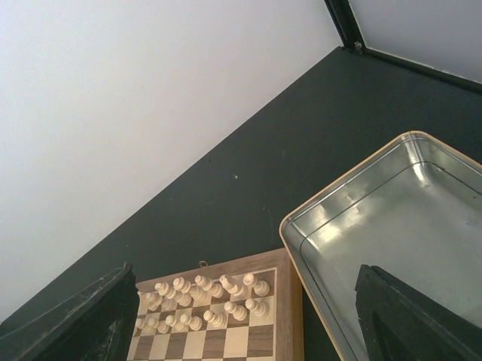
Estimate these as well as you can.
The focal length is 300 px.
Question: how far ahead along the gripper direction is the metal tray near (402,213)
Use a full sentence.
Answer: The fingertips would come level with the metal tray near (402,213) after a forward move of 20.0 centimeters.

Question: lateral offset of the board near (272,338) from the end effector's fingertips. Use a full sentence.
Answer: The side offset from the fingertips to the board near (272,338) works out to 2.9 centimeters right.

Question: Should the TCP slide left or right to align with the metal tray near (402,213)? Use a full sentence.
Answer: Relative to the gripper, the metal tray near (402,213) is on the right.

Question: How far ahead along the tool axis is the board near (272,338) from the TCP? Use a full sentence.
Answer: Depth-wise, along the approach, the board near (272,338) lies in front of the fingers by 12.3 centimeters.

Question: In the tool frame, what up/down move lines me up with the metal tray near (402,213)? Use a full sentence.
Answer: In the gripper's frame, the vertical correction needed to align with the metal tray near (402,213) is 9.8 centimeters down.

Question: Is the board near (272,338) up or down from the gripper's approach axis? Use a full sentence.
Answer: In the gripper's frame, pointing straight at the board near (272,338) requires the gripper to move down.

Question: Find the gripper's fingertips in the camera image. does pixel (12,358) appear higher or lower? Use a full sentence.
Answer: Pixel (12,358) is lower in the camera image.

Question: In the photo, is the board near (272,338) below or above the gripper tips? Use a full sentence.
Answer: In the photo, the board near (272,338) is below the gripper tips.

